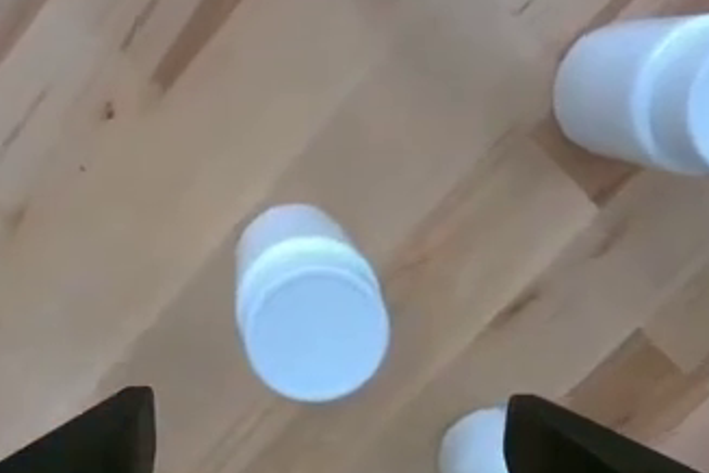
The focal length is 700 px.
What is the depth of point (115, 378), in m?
0.25
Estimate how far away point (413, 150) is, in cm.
22.9
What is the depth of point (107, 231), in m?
0.23
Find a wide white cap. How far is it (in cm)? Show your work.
Position in the image: (308, 302)
Edge pixels: (240, 325), (375, 280)
Apparent span = √((375 - 240)² + (325 - 280)²) = 142 px
Physical span ≈ 3.5 cm
Distance from the camera = focal length × physical span / apparent span = 700 × 3.5 / 142 = 17.3 cm
